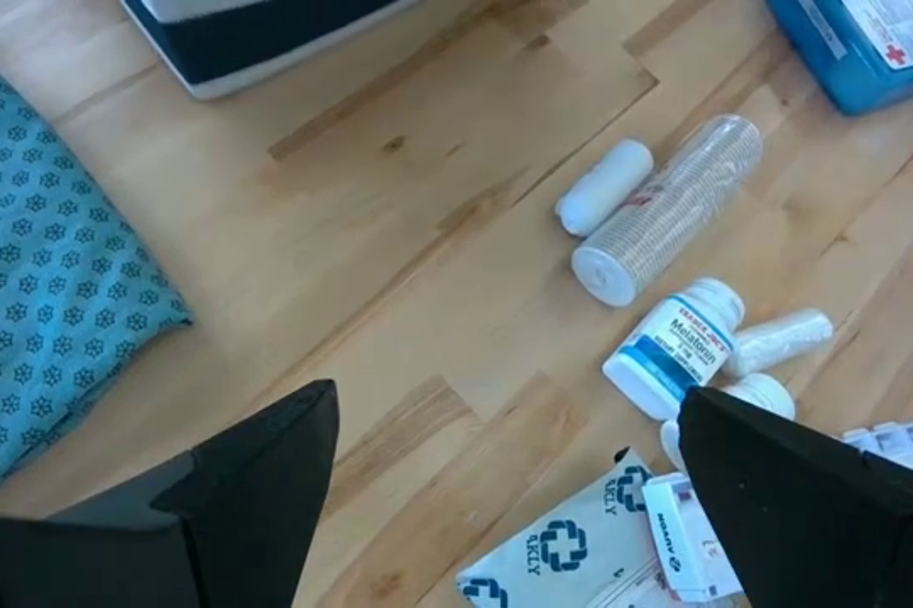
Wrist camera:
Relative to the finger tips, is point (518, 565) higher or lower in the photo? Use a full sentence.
Point (518, 565) is lower in the photo.
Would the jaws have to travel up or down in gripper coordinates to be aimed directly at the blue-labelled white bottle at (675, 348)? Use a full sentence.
In the gripper's frame, pointing straight at the blue-labelled white bottle at (675, 348) requires the gripper to move down.
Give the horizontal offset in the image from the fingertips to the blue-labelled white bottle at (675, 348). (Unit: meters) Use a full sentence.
The lateral offset of the blue-labelled white bottle at (675, 348) from the gripper fingertips is 0.115 meters right.
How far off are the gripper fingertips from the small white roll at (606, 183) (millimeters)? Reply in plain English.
Straight-line range from the fingertips to the small white roll at (606, 183): 284 millimeters.
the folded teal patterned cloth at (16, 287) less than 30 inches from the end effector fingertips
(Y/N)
Y
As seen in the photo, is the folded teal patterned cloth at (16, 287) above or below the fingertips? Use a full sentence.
The folded teal patterned cloth at (16, 287) appears above the fingertips in the photo.
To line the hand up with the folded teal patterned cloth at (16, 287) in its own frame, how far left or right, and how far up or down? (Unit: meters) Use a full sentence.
In the gripper's frame, pointing the fingers straight at the folded teal patterned cloth at (16, 287) calls for a shift of 0.237 meters left and 0.028 meters down.
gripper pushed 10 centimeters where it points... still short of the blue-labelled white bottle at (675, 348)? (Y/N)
Y
